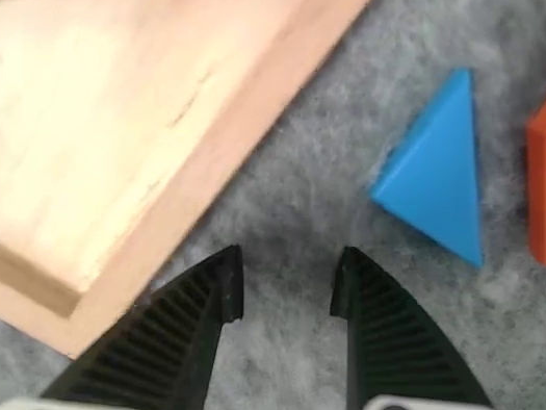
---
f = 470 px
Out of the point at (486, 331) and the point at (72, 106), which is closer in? The point at (72, 106).
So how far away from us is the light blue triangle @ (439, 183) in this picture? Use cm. 10.6 centimetres.
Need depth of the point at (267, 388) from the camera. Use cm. 13.5 centimetres.
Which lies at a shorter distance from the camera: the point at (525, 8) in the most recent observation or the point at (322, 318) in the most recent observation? The point at (525, 8) in the most recent observation.
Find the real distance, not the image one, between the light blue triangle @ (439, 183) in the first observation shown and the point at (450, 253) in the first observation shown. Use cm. 2.5 centimetres.
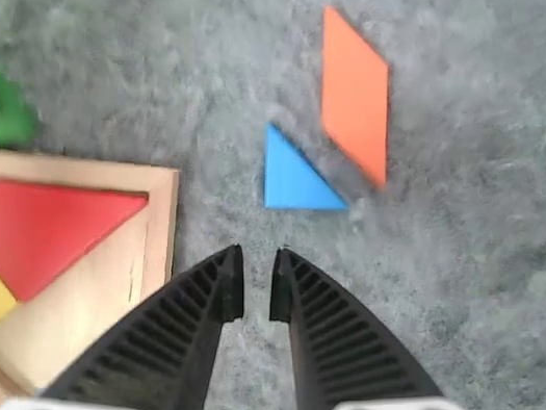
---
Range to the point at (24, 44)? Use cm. 20.0 centimetres.
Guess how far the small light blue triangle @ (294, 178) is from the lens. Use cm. 18.8 centimetres.
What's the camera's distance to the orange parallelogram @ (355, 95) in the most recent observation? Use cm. 18.5 centimetres.
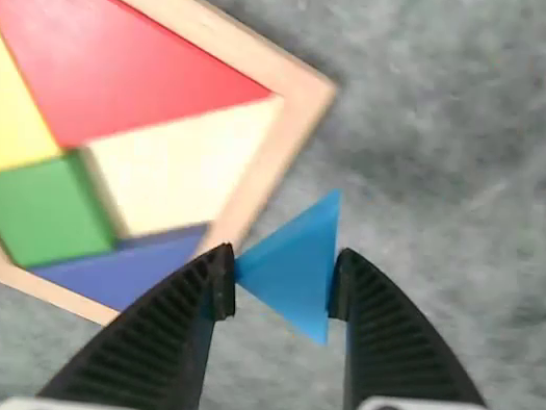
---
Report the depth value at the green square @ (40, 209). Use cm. 15.3 centimetres.
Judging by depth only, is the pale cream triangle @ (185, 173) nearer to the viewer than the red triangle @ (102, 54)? No.
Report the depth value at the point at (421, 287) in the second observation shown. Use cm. 19.7 centimetres.
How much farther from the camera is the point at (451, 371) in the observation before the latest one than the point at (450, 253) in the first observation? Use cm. 7.5 centimetres.
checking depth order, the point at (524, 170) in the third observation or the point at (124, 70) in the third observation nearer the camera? The point at (124, 70) in the third observation.
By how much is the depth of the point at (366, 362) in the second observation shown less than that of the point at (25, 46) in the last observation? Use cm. 3.9 centimetres.
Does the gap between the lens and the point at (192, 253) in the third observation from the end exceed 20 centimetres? No.
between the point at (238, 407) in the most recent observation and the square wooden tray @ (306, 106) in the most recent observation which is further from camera The point at (238, 407) in the most recent observation.
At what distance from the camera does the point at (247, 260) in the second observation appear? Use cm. 20.0 centimetres.
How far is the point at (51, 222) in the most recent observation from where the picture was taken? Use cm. 15.6 centimetres.
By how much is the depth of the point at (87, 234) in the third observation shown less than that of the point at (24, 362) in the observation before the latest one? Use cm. 4.7 centimetres.
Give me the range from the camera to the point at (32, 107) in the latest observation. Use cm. 13.7 centimetres.
